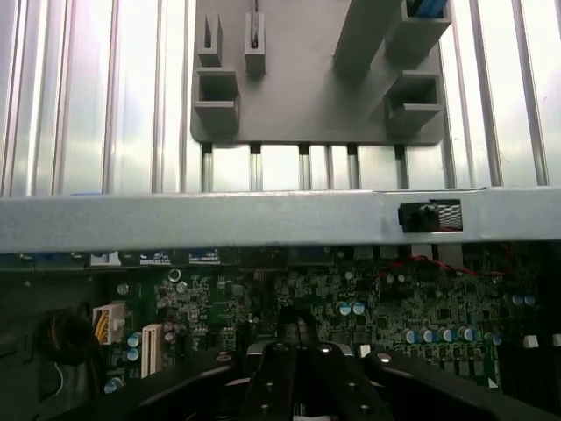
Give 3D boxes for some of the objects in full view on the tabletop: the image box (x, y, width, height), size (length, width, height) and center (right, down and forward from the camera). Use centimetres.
1. gray plastic tool holder: [195, 68, 44, 67], [3.4, 2.9, 4.6], [-4.6, -7.9, 26.4] cm
2. gray plastic tool holder: [245, 13, 21, 65], [4.1, 1.5, 3.2], [-2.0, -13.2, 28.2] cm
3. gray plastic tool holder: [384, 70, 60, 68], [3.4, 3.1, 4.6], [9.9, -8.0, 26.9] cm

